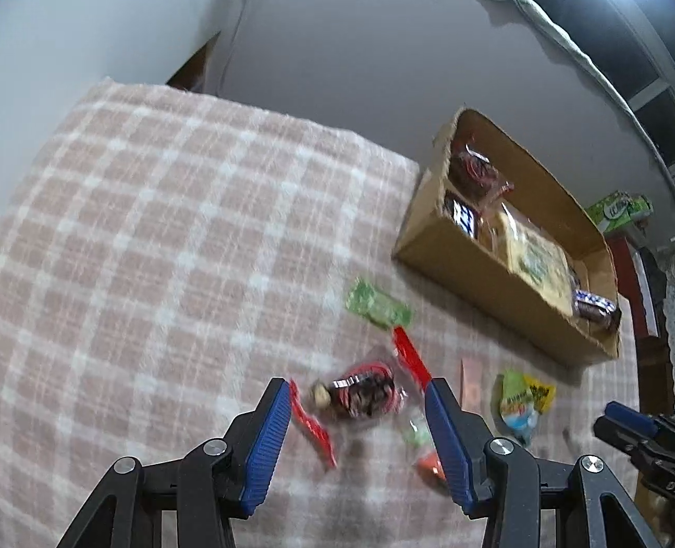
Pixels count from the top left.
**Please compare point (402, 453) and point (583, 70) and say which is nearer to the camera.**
point (402, 453)

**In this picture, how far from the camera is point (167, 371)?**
0.154 metres

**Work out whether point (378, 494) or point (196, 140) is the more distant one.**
point (196, 140)

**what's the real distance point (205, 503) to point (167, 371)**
0.121 metres

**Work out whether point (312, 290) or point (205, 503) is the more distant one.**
point (312, 290)

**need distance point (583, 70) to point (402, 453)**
0.768 metres

